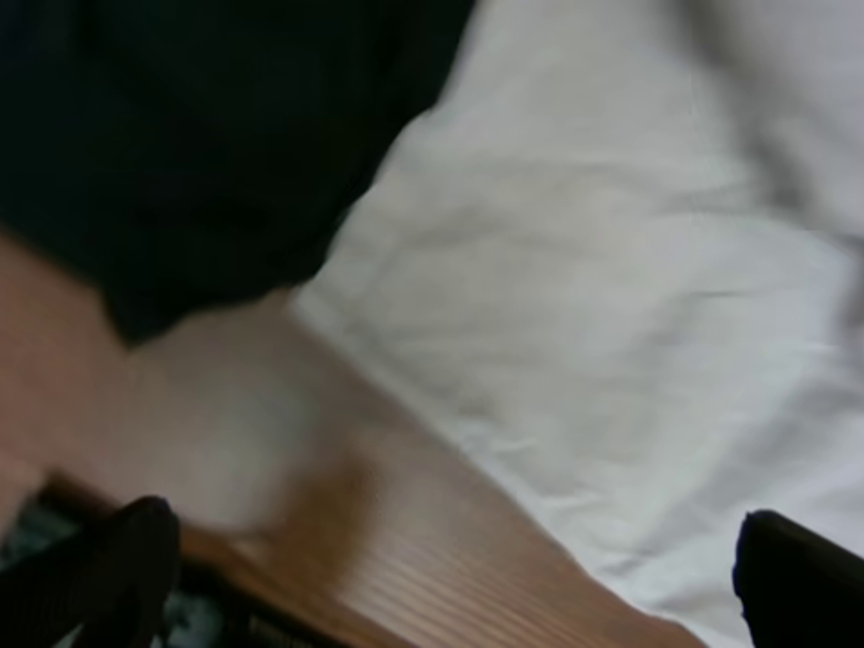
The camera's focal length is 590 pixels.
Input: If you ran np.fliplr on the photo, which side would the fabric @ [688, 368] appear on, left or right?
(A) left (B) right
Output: A
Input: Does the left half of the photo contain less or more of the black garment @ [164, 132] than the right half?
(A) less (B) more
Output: B
